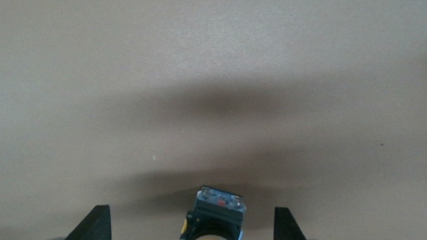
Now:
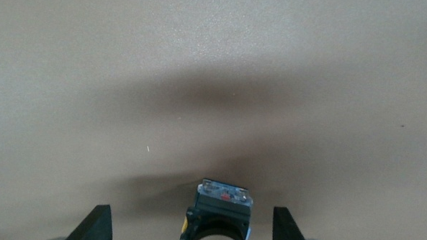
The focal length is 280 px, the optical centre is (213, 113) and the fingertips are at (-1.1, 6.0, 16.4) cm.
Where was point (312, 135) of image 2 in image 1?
[307, 143]
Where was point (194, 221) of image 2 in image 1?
[193, 223]
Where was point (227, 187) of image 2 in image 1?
[224, 195]
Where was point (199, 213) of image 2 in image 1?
[198, 216]
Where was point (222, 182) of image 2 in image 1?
[219, 190]
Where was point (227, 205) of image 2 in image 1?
[223, 210]
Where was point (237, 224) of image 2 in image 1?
[230, 227]
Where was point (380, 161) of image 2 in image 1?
[373, 167]
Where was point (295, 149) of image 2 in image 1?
[291, 156]
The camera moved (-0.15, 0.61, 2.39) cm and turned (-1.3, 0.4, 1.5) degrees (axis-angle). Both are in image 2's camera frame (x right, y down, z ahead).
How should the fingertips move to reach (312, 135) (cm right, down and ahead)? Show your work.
In image 1: (307, 143)
Lens distortion: small
Corrected for the turn = (307, 143) rotated by (1.3, -0.4, -1.5) degrees = (305, 134)
Shift in x = 305 - 312 = -7 px, too small to triangulate
Depth by eye: about 18.7 cm
Right of the camera = (x - centre x) * depth / focal length = (312 - 213) * 18.7 / 280 = 6.6 cm
Down from the camera = (y - centre y) * depth / focal length = (135 - 113) * 18.7 / 280 = 1.5 cm
Offset = (right, down, depth) - fingertips = (6.6, 1.5, 18.7) - (-1.1, 6.0, 16.4) = (7.7, -4.5, 2.3) cm
Between the fingers? no
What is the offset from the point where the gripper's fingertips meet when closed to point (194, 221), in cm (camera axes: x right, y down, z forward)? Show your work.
In image 1: (193, 223)
Lens distortion: small
Corrected for the turn = (193, 223) rotated by (1.3, -0.4, -1.5) degrees = (194, 216)
Shift in y = 216 - 221 = -5 px, too small to triangulate
Depth by eye: about 16.1 cm
Right of the camera = (x - centre x) * depth / focal length = (194 - 213) * 16.1 / 280 = -1.1 cm
Down from the camera = (y - centre y) * depth / focal length = (221 - 113) * 16.1 / 280 = 6.2 cm
Offset = (right, down, depth) - fingertips = (-1.1, 6.2, 16.1) - (-1.1, 6.0, 16.4) = (0.0, 0.2, -0.3) cm
Between the fingers? yes
